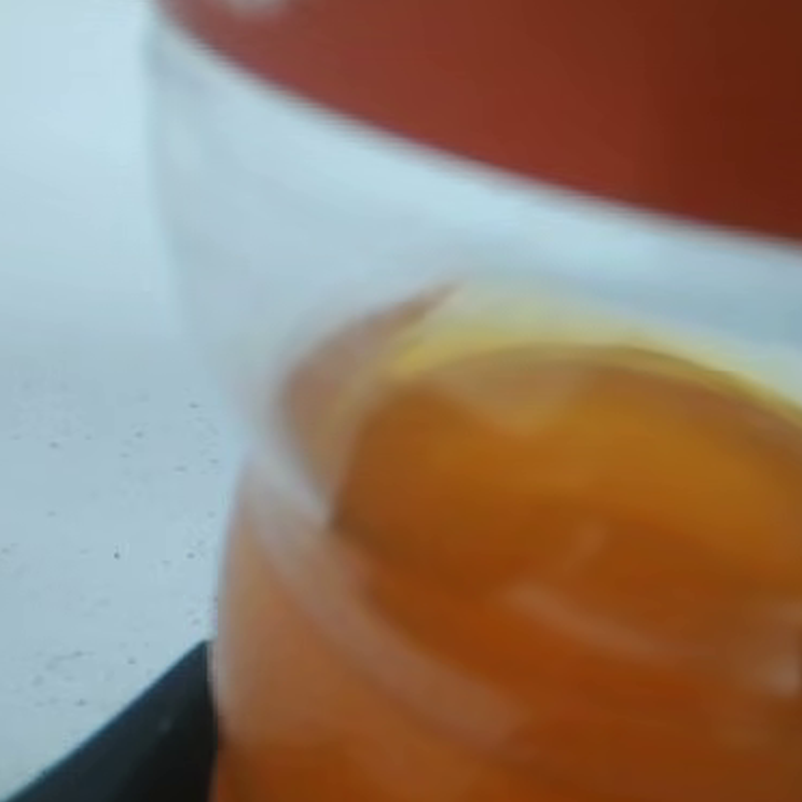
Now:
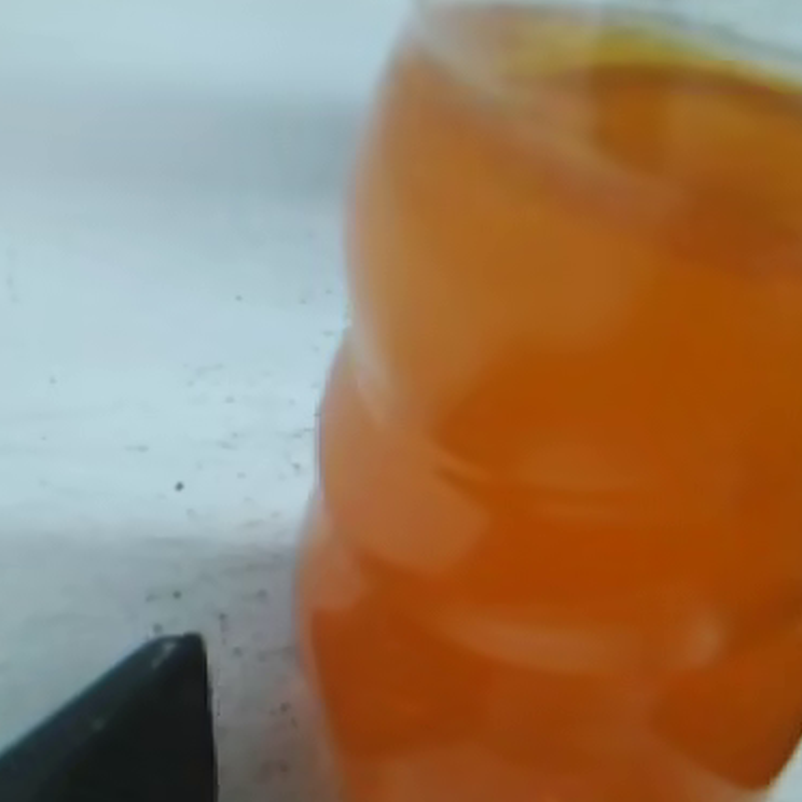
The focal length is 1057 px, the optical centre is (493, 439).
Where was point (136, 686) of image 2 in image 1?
on the gripper
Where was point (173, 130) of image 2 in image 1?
[79, 342]
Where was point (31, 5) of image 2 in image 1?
out of view
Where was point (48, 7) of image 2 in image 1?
out of view
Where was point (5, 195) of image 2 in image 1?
out of view
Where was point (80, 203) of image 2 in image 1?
out of view
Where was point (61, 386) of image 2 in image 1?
out of view
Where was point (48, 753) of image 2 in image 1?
on the gripper
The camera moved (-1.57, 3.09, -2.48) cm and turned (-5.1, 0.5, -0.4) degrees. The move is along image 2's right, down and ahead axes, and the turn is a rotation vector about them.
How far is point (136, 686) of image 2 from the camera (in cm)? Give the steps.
In image 1: it moves with the camera, so can't triangulate
Depth by eye ~ 10.1 cm
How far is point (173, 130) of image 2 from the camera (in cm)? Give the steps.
In image 1: (79, 342)
Lens distortion: small
Without the rotation = (79, 342) rotated by (5.1, -0.5, 0.4) degrees = (64, 243)
Disparity in y = 243 - 130 = 113 px
Pixels from centre = 243 - 439 = -196 px
Depth = (focal length * move down - pixels from centre * move ahead) / disparity = (1057 * 3.09 - (-196) * (-2.48)) / 113 = (3266.13 - 486.08) / 113 = 2780.05 / 113 = 24.6 cm
